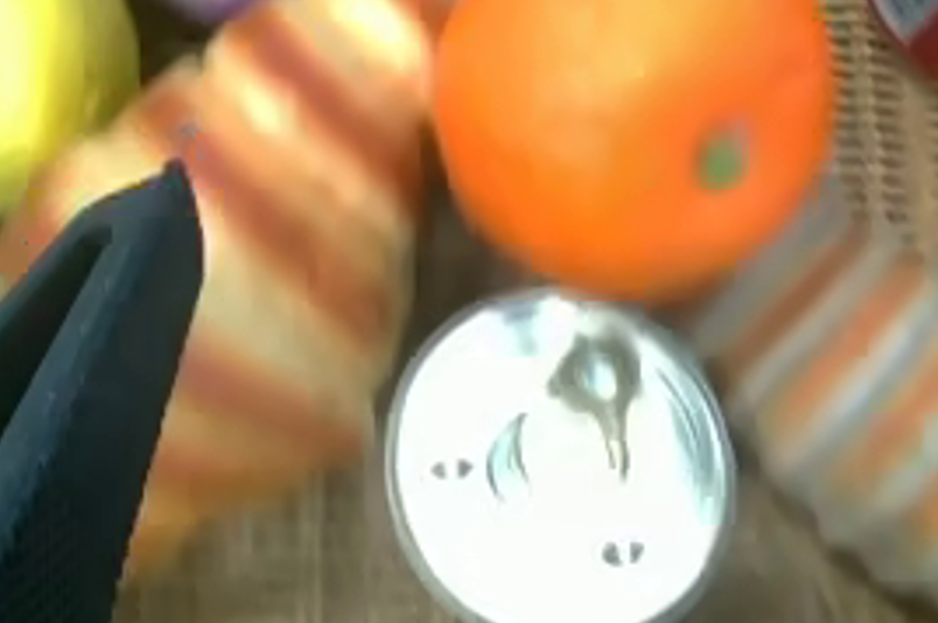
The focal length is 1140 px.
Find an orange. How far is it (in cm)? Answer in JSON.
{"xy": [628, 78], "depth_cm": 18.7}
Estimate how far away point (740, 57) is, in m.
0.193
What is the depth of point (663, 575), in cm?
20.6
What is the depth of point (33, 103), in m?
0.226
